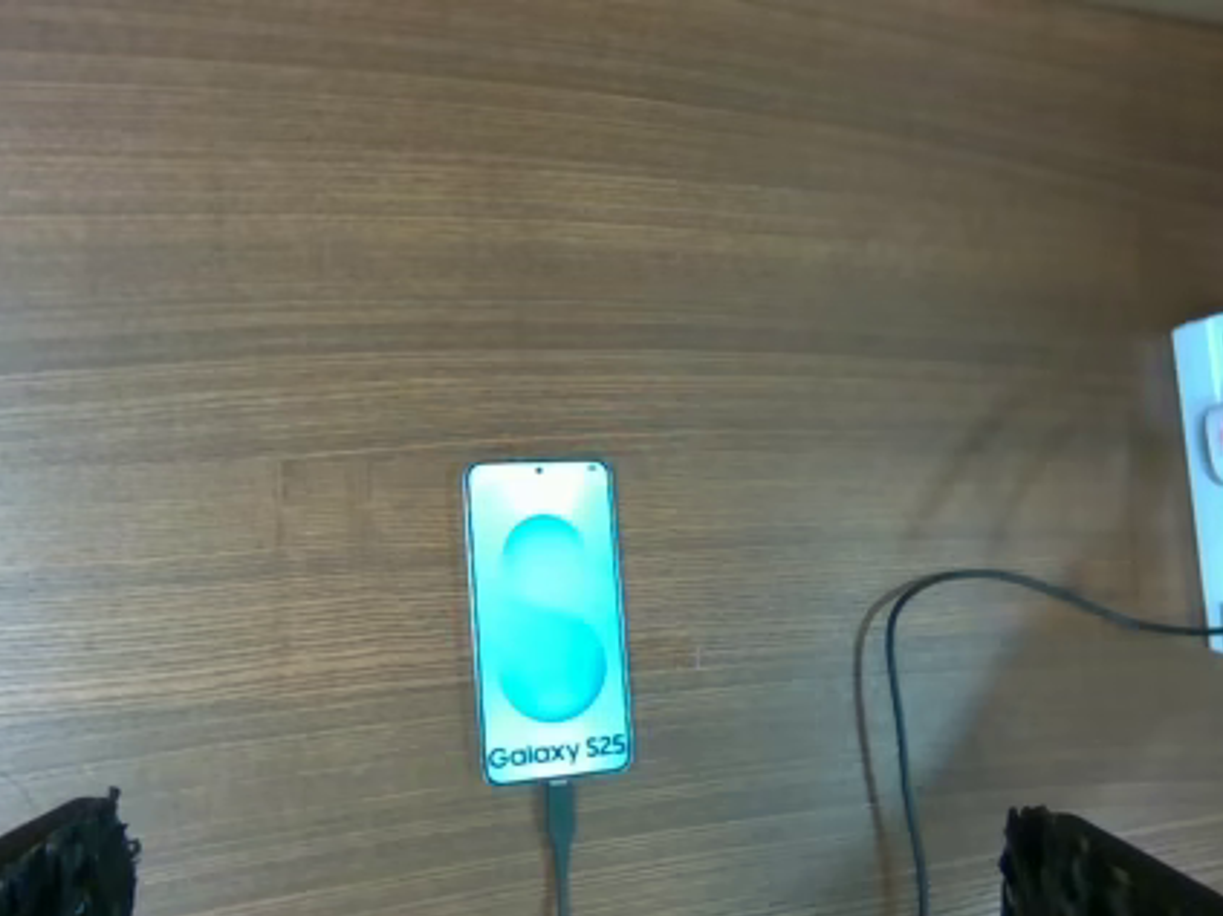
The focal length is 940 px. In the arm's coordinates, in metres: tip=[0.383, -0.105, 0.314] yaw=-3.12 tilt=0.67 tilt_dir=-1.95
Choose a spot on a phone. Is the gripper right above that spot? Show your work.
Phone: at (542, 504)
Spot straight below the gripper: (360, 707)
Offset right in the picture ≈ 0.077 m
Offset up in the picture ≈ 0.093 m
Picture right, in the arm's axes = (cos(yaw), sin(yaw)) = (cos(-3.12), sin(-3.12)) = (-1.000, -0.022)
Picture up, in the arm's axes = (-sin(yaw), cos(yaw)) = (0.022, -1.000)
Move = offset right × picture right + offset up × picture up = 0.077 × (-1.000, -0.022) + 0.093 × (0.022, -1.000) = (-0.075, -0.095) m
Target = tip + move = (0.383, -0.105) + (-0.075, -0.095) = (0.308, -0.200) m
Length of the move = √((-0.075)² + (-0.095)²) = 0.121 m
Lined up (within 0.02 m)? 0.121 ≥ 0.02, so no
